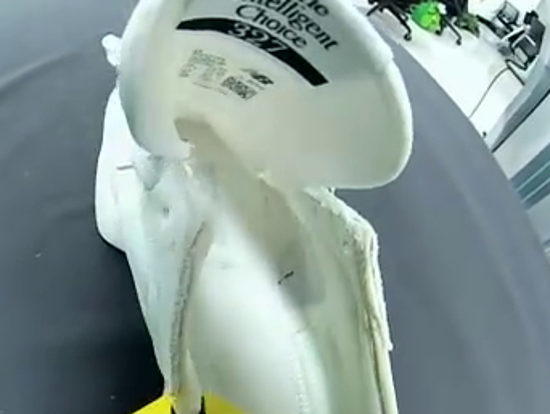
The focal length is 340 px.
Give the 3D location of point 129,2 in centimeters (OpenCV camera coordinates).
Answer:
(-15.3, -25.8, 33.3)

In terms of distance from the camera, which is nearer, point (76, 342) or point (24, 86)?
point (76, 342)

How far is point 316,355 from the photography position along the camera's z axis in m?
0.15

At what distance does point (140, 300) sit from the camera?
0.517ft

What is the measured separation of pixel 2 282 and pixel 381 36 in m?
0.54

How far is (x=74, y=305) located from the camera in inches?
5.99

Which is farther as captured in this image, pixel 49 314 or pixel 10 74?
pixel 10 74

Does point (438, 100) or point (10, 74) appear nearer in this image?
point (10, 74)

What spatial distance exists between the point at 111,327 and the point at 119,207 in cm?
6.7

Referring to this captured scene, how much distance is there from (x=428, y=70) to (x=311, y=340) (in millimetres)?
2709

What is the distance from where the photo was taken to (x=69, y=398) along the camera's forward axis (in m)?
0.13

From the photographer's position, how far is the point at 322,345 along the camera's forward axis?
0.15 meters

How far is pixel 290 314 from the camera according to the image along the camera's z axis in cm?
15.8

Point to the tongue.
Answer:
(266, 55)

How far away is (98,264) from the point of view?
0.551 ft

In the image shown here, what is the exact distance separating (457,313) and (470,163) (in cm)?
18.8

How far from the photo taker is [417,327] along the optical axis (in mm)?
210

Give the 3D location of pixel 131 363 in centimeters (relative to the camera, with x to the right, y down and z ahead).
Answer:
(-7.1, 7.8, 14.7)
